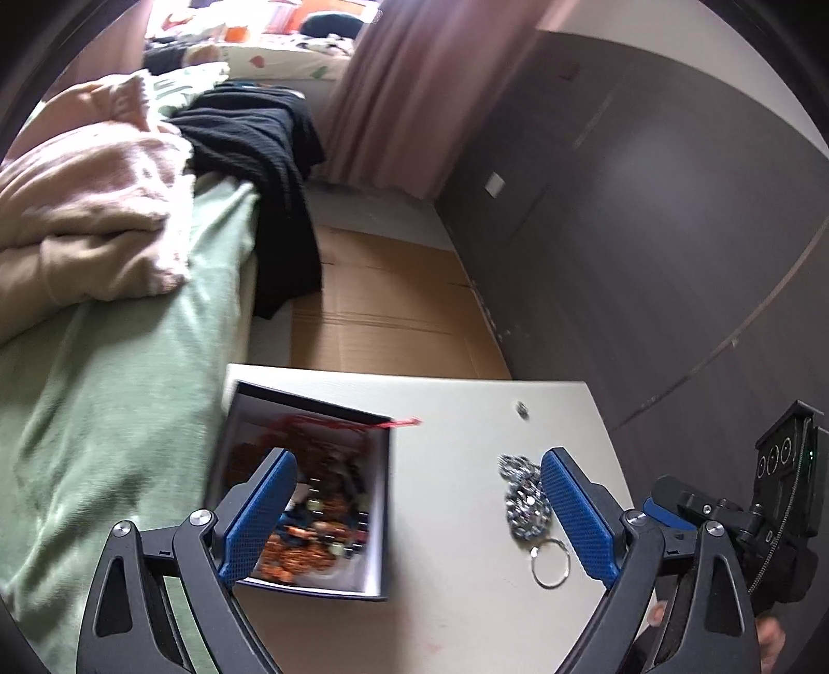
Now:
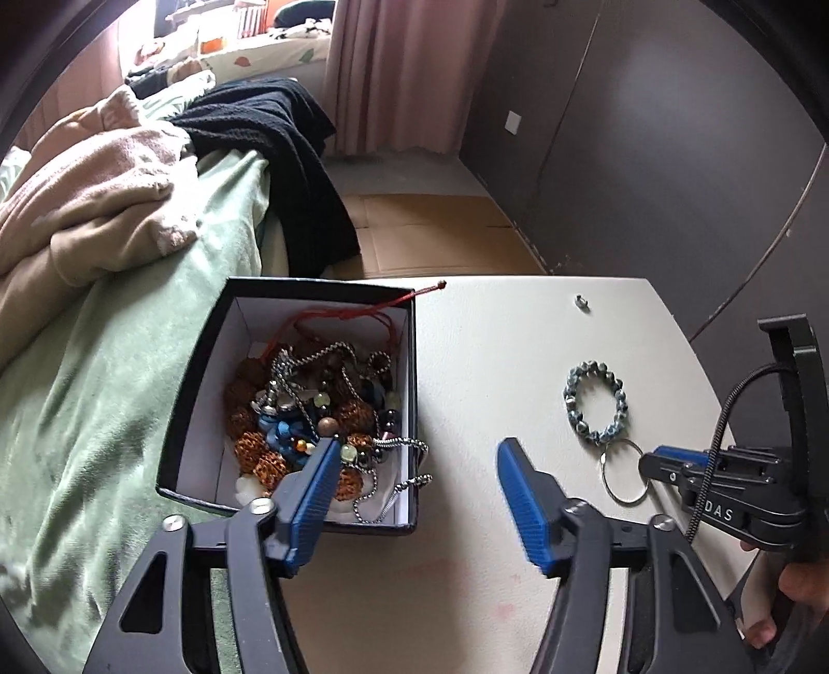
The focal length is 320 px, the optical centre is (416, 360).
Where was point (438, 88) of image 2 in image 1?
[432, 135]
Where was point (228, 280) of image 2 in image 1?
[238, 383]
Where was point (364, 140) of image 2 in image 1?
[348, 171]
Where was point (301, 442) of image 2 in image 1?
[291, 528]
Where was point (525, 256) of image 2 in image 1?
[477, 318]
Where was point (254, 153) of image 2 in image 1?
[249, 186]
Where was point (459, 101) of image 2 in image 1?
[449, 151]
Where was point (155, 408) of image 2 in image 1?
[150, 466]
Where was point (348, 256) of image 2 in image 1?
[310, 292]
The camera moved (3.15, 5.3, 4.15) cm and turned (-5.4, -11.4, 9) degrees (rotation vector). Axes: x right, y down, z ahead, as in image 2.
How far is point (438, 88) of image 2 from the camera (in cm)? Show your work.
Match in image 1: (432, 135)
Lens distortion: too large to triangulate
Depth by eye: about 102.9 cm
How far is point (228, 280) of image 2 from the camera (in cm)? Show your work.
Match in image 1: (238, 383)
Lens distortion: too large to triangulate
Depth by eye: about 14.5 cm
